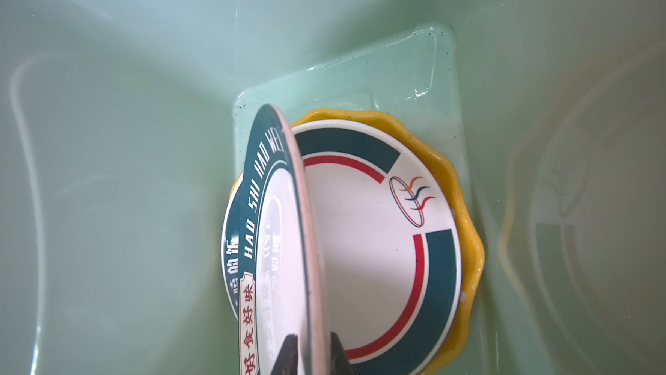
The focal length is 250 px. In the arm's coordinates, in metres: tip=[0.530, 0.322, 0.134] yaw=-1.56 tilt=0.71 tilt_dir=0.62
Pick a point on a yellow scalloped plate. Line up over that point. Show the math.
Yellow scalloped plate: at (379, 120)
Going straight down, the gripper lands at: (362, 295)
Gap right in the image ≈ 0.015 m
Gap up in the image ≈ 0.109 m
Image right, in the arm's axes = (cos(yaw), sin(yaw)) = (cos(-1.56), sin(-1.56)) = (0.011, -1.000)
Image up, in the arm's axes = (-sin(yaw), cos(yaw)) = (1.000, 0.011)
Move = gap right * image right + gap up * image up = 0.015 * (0.011, -1.000) + 0.109 * (1.000, 0.011) = (0.109, -0.014) m
Goal = tip + move = (0.530, 0.322) + (0.109, -0.014) = (0.639, 0.308) m
Distance to move = sqrt(0.109^2 + (-0.014)^2) = 0.110 m
Lined up to begin with (within 0.02 m)? 0.110 >= 0.02, so no
